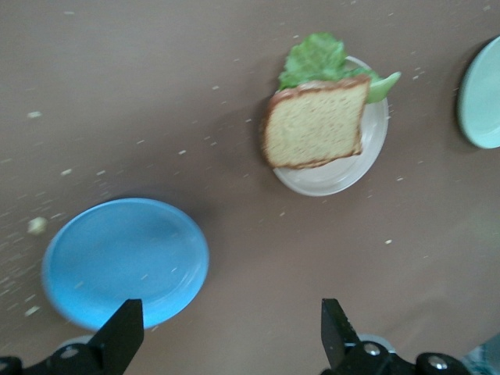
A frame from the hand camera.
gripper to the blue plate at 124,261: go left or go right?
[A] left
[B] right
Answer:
A
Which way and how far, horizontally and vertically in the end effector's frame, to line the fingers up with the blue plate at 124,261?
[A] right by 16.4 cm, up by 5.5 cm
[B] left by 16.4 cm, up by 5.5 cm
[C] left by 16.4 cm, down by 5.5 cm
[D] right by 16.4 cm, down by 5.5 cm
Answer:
C
